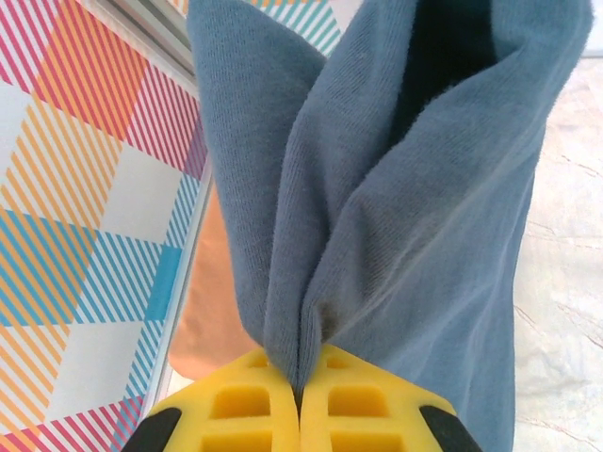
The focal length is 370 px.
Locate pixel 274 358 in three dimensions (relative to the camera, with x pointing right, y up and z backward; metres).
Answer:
(-0.004, -0.026, -0.074)

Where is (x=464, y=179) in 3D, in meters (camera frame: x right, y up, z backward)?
(0.034, 0.010, -0.075)

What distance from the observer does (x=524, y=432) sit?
0.250 meters

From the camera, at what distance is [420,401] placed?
64 mm

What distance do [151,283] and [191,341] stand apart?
0.160 meters

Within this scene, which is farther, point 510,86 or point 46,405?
point 46,405

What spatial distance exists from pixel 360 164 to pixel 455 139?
0.064ft

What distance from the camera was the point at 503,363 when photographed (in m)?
0.224

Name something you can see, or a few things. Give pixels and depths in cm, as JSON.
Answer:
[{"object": "tan-brown t-shirt", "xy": [209, 315], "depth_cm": 28.2}, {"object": "blue t-shirt", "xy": [415, 188], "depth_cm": 7.4}]

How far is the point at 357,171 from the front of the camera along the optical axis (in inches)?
3.12

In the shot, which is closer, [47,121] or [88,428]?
[47,121]

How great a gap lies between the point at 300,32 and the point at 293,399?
34.3 centimetres

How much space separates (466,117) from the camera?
0.245 feet

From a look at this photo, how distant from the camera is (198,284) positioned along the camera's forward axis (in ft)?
0.957

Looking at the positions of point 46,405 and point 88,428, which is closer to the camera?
point 46,405

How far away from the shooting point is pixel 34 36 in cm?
27.0

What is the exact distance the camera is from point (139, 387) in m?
0.417

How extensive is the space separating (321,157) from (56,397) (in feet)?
1.214
